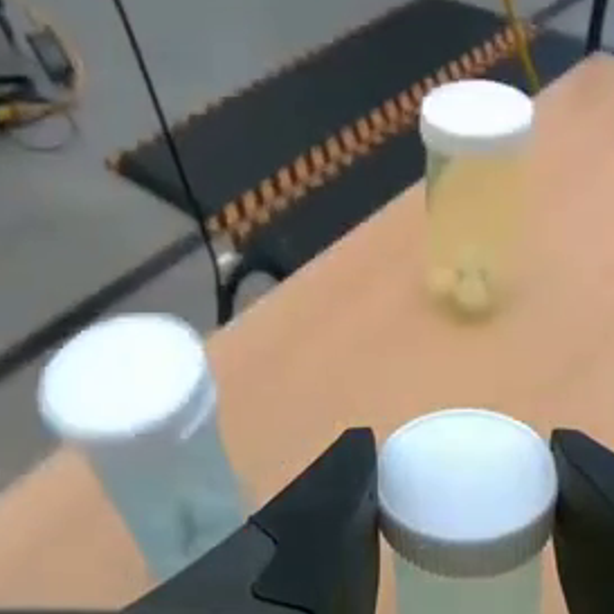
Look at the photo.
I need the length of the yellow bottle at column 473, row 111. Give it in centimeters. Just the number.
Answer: 6.2
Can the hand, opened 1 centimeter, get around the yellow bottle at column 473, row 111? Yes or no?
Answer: no
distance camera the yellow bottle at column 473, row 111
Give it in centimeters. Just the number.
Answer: 17.3
